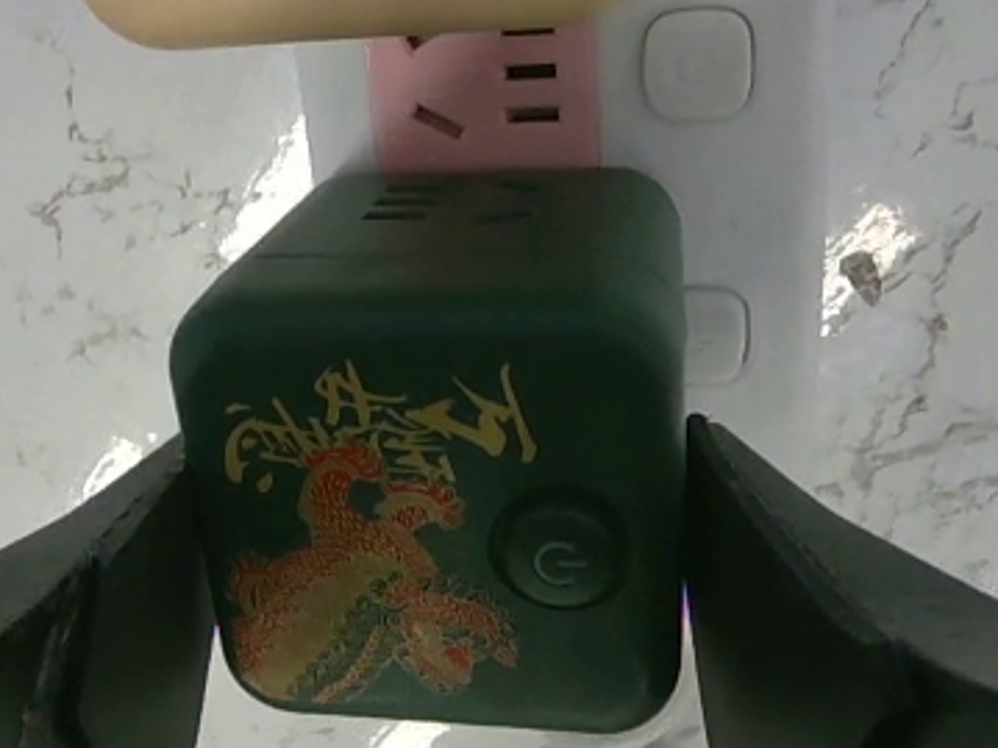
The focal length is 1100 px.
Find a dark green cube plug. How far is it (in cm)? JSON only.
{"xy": [429, 385], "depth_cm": 11.5}
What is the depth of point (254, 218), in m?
0.207
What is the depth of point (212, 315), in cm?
11.9
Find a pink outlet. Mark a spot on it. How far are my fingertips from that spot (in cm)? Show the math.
Where the fingertips would meet: pixel (453, 454), depth ≈ 14.9 cm
Pink outlet: pixel (485, 98), depth ≈ 16.0 cm
Ahead = object depth − fingertip depth = 16.0 − 14.9 = 1.1 cm
Right of the fingertips ≈ 0.4 cm
Down from the fingertips ≈ -5.1 cm
Total distance = √(ahead² + right² + down²) = √(1.1² + 0.4² + (-5.1)²) = 5.2 cm
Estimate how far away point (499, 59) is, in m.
0.157
